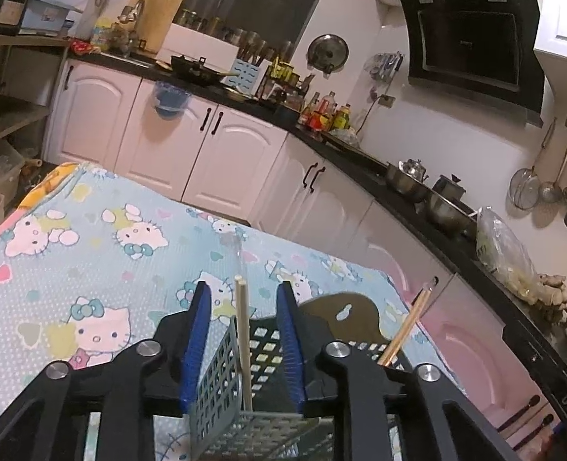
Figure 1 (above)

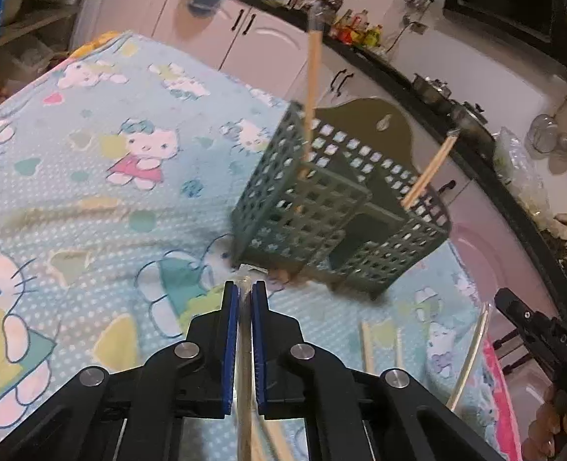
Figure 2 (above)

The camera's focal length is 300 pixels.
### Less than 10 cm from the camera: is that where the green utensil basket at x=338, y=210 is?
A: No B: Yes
A

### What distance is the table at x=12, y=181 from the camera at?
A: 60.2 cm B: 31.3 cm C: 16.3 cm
C

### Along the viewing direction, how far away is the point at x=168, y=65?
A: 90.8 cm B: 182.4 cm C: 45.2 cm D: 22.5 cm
C

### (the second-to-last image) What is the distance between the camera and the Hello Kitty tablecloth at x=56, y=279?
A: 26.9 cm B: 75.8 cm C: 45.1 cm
A

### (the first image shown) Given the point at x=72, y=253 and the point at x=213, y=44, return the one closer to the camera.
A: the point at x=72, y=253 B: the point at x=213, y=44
A

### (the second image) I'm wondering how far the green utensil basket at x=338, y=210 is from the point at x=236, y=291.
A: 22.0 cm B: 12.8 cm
B

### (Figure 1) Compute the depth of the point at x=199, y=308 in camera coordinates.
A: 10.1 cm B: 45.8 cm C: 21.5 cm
A

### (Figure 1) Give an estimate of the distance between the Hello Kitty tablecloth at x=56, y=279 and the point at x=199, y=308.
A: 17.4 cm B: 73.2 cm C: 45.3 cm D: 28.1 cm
D

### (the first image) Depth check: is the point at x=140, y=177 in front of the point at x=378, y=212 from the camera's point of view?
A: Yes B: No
B

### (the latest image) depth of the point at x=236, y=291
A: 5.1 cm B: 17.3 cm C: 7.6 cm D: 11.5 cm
D

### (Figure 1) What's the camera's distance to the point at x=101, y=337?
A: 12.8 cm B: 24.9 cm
B

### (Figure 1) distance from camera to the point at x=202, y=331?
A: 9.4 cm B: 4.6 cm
A

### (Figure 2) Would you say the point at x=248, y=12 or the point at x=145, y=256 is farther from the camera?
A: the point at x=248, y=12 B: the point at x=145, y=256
A

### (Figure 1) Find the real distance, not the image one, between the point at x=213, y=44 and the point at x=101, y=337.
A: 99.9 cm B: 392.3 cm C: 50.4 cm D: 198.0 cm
D

